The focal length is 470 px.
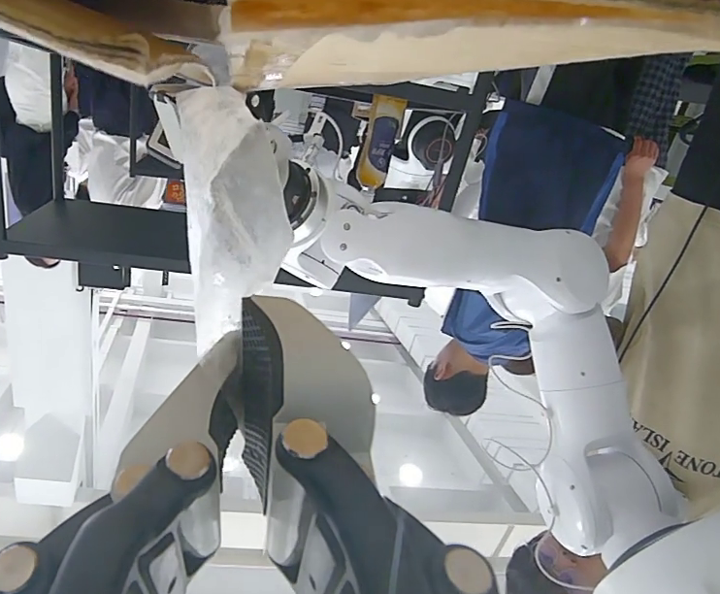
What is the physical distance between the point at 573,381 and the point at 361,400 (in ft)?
1.753

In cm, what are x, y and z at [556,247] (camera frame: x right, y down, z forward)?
(20.8, -4.9, 54.7)

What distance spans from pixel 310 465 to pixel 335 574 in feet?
0.055

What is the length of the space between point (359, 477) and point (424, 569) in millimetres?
17

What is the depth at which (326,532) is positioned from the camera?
7.3 cm

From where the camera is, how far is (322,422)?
0.305 ft

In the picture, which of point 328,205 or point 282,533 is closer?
point 282,533

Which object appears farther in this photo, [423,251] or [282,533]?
[423,251]

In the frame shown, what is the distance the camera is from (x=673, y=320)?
965 millimetres

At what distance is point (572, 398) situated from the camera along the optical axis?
576mm

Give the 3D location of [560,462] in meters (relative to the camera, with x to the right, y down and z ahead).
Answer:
(0.232, 0.199, 0.594)

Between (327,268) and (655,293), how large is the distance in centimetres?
78.9

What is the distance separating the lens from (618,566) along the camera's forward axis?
492mm

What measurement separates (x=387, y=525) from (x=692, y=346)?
1.059 meters

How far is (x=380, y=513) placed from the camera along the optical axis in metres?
0.074

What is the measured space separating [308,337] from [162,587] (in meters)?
0.056

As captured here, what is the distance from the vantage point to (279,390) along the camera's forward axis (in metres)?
0.098

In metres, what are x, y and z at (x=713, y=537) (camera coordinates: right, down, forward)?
(0.298, 0.204, 0.431)

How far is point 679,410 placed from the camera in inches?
38.78

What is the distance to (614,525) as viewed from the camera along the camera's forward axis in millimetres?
552
